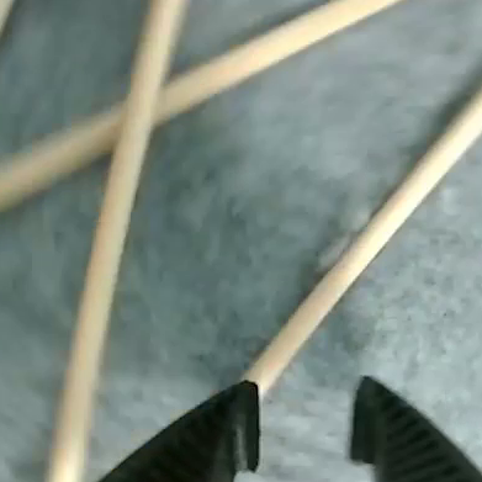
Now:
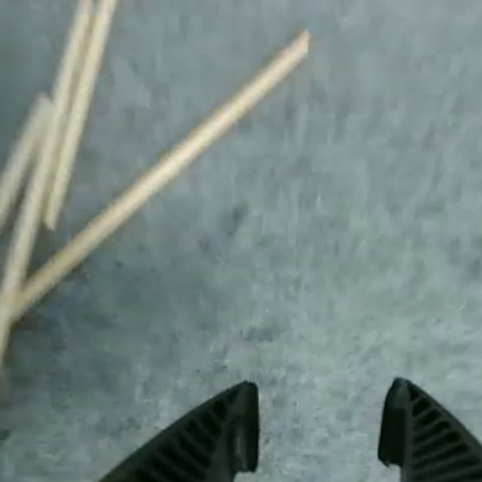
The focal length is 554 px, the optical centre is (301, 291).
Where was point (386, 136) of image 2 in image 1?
out of view
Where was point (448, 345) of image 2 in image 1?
out of view
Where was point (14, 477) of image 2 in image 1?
out of view
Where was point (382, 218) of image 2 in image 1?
out of view
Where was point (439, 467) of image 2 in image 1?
on the gripper
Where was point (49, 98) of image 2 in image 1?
out of view
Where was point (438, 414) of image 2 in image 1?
on the gripper
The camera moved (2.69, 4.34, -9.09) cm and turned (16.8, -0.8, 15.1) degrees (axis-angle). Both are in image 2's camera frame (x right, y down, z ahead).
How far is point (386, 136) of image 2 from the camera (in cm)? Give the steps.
Match in image 1: out of view, so can't triangulate
Depth ≈ 23.3 cm
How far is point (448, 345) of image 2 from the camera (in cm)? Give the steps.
Match in image 1: out of view, so can't triangulate
Depth ≈ 21.2 cm
